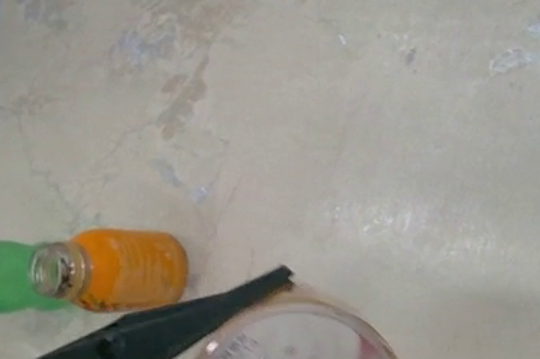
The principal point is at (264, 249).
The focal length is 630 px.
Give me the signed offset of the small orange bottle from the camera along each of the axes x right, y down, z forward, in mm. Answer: -102, 15, 443
